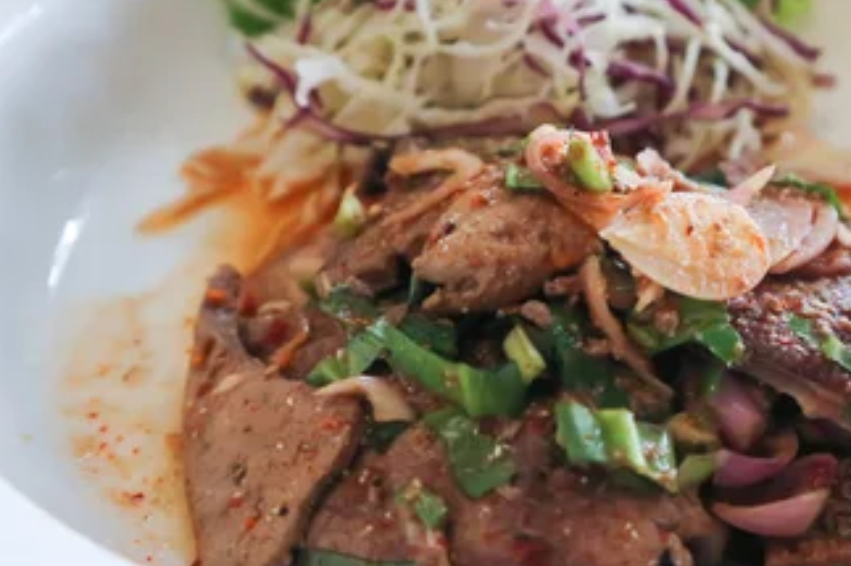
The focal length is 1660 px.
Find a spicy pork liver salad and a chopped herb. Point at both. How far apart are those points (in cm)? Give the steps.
Spicy pork liver salad: pixel (578, 259), depth ~ 22.8 cm
Chopped herb: pixel (428, 372), depth ~ 22.5 cm
Difference in the image plane ~ 2.5 cm
Depth difference = 22.8 - 22.5 = 0.3 cm
Distance = sqrt(difference in the image plane**2 + depth difference**2) = sqrt(2.5**2 + 0.3**2) = 2.5 cm
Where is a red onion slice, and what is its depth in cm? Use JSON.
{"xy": [775, 514], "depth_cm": 22.1}
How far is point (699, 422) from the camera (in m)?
0.223
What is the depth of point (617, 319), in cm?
22.4
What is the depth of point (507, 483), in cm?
21.7
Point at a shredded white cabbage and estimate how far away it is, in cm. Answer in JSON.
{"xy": [525, 27], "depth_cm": 31.2}
